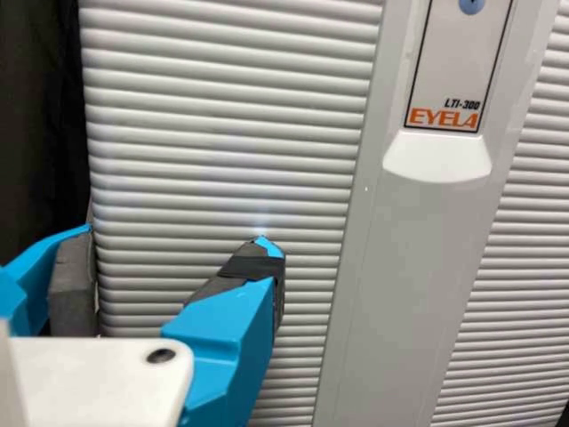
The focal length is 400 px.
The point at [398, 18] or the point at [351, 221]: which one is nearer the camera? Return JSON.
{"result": "point at [398, 18]"}

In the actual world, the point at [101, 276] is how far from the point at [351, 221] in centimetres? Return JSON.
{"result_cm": 12.4}

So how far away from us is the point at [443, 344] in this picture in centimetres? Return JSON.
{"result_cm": 24.1}

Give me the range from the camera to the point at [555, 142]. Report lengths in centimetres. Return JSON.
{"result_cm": 20.7}

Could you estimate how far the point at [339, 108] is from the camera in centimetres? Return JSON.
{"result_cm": 17.9}

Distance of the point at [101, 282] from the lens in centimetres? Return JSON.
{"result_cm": 19.3}

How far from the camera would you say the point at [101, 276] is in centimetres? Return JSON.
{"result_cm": 19.2}

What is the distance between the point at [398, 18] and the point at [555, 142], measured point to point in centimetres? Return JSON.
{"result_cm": 10.9}

